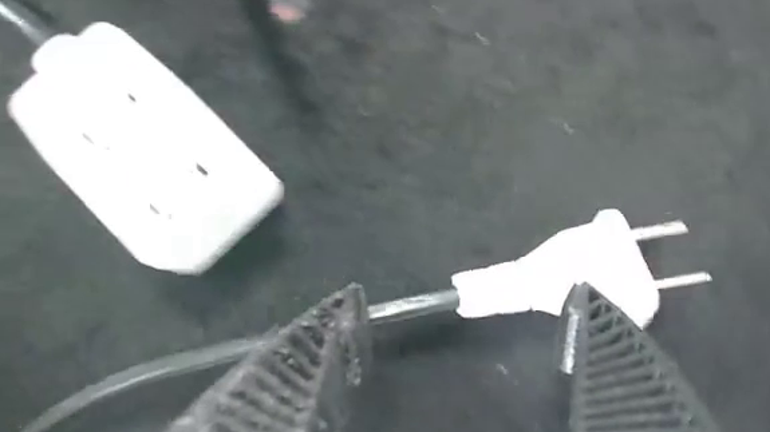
To fit around the outlet socket, the fingers should spread 31 mm.
In the real world, the longest dimension of the outlet socket is about 60 mm.
